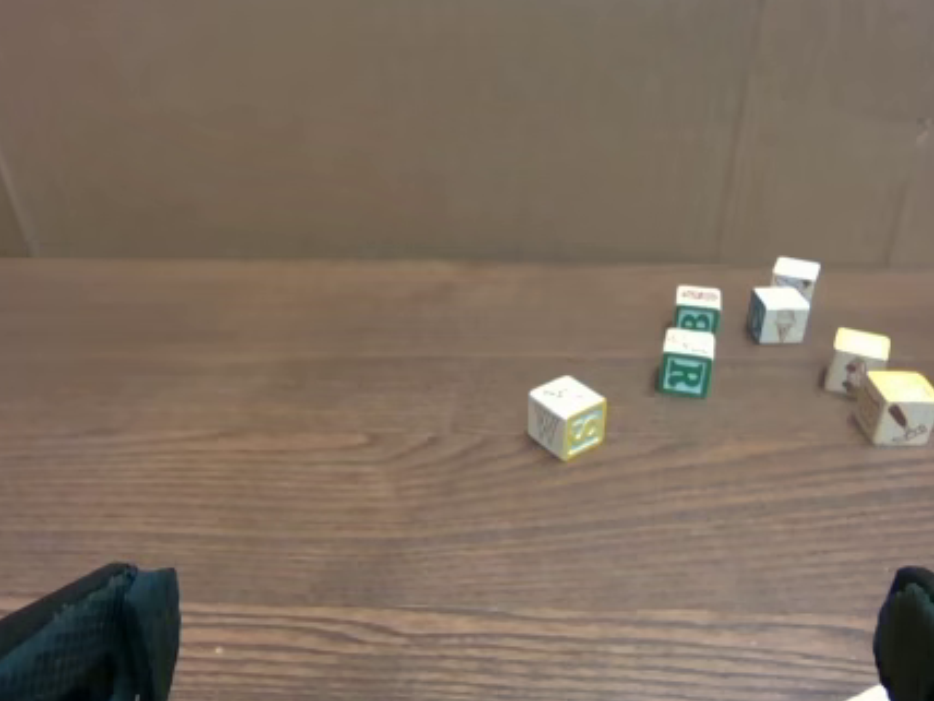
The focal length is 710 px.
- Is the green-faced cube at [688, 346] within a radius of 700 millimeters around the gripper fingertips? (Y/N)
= Y
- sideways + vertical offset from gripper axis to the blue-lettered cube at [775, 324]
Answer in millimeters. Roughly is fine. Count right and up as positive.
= (+186, -121)
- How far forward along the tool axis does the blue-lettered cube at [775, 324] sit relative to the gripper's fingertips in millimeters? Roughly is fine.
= 371
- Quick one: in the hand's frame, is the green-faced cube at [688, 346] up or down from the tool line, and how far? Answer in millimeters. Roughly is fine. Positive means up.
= -111
